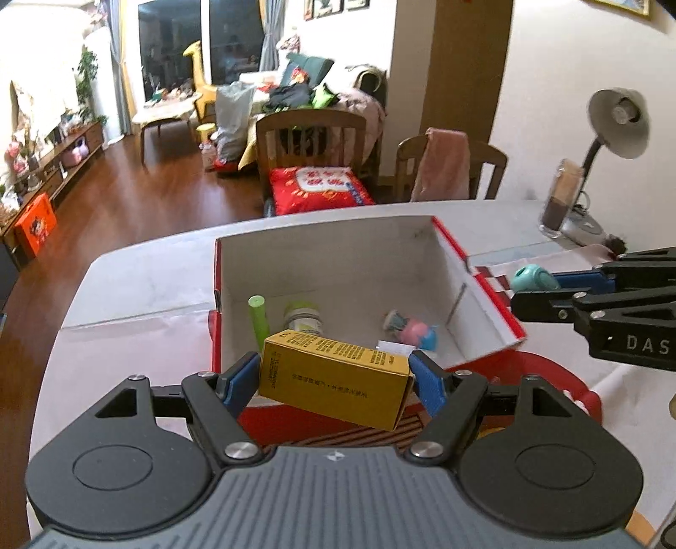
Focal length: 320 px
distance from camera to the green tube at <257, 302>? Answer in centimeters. Close to 31.1 cm.
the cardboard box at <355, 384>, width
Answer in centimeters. 3.6 cm, roughly.
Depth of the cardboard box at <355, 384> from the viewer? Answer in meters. Around 0.133 m.
